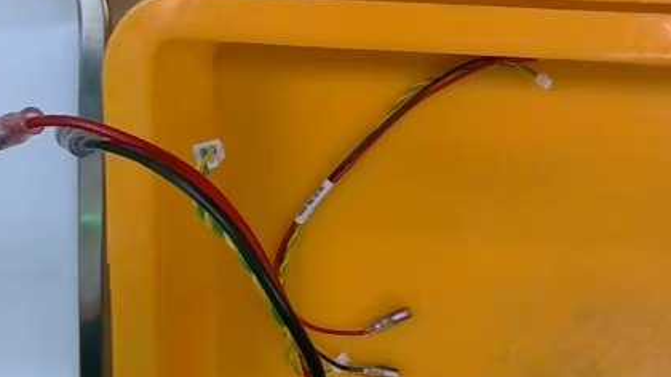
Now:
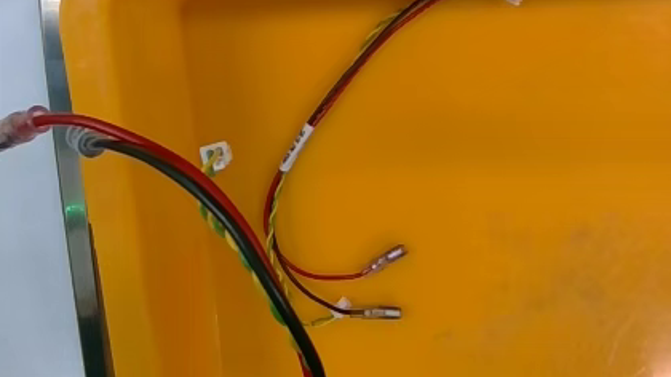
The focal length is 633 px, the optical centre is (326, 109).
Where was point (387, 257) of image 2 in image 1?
[391, 319]
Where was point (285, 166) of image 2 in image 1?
[300, 219]
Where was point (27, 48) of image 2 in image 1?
[60, 76]
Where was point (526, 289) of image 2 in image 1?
[525, 364]
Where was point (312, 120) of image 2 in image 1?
[332, 177]
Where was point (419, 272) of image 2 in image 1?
[421, 335]
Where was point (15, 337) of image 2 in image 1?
[12, 356]
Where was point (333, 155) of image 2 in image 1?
[349, 212]
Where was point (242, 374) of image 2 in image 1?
out of view
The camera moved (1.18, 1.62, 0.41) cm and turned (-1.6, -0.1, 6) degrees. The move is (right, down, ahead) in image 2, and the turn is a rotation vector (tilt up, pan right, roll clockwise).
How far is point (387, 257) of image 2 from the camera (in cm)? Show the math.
Match in image 1: (391, 319)
Lens distortion: small
With the camera's turn undone = (391, 319) rotated by (1.6, 0.1, -6) degrees = (412, 292)
Parallax in y = 292 - 257 = 35 px
Pixels from centre = 292 - 109 = 183 px
Depth = (focal length * move down - pixels from centre * move ahead) / parallax = (633 * 1.62 - 183 * 0.41) / 35 = (1025.46 - 75.03) / 35 = 950.43 / 35 = 27.2 cm
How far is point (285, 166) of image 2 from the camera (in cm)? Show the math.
Match in image 1: (300, 219)
Lens distortion: small
With the camera's turn undone = (300, 219) rotated by (1.6, 0.1, -6) degrees = (312, 203)
Parallax in y = 203 - 166 = 37 px
Pixels from centre = 203 - 109 = 94 px
Depth = (focal length * move down - pixels from centre * move ahead) / parallax = (633 * 1.62 - 94 * 0.41) / 37 = (1025.46 - 38.54) / 37 = 986.92 / 37 = 26.7 cm
